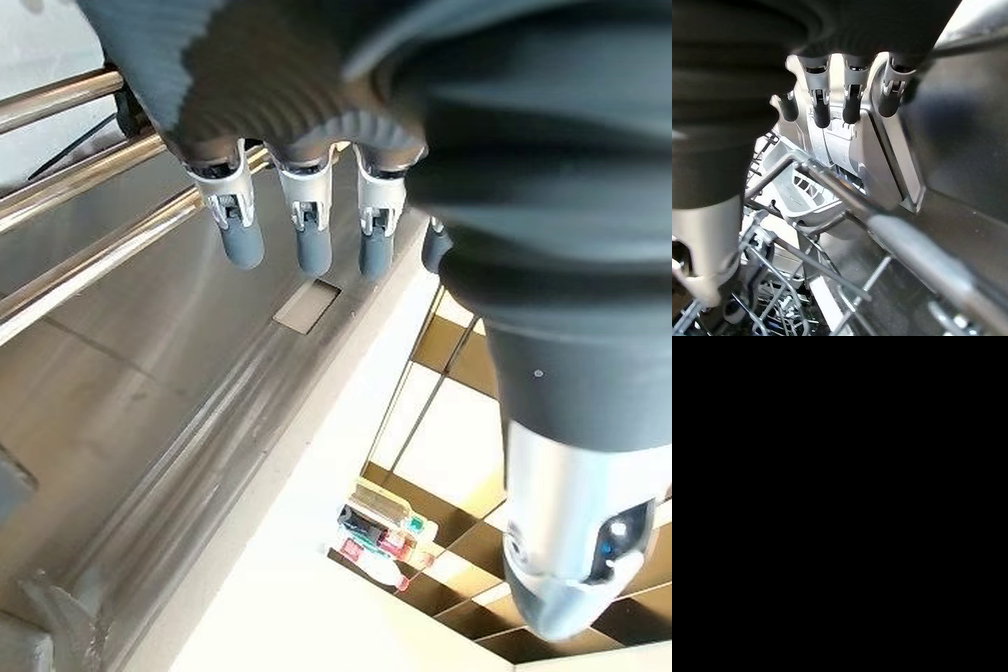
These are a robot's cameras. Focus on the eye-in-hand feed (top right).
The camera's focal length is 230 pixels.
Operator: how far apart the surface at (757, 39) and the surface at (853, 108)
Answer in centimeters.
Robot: Just about 13 centimeters.
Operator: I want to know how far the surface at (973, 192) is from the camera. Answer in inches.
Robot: Maybe 8 inches.
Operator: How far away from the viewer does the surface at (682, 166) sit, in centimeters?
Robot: Looks like 6 centimeters.
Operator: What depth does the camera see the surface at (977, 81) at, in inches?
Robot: Looks like 6 inches.
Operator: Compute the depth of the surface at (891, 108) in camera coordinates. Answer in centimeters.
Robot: 18 centimeters.
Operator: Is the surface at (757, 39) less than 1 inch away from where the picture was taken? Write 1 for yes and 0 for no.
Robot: 0
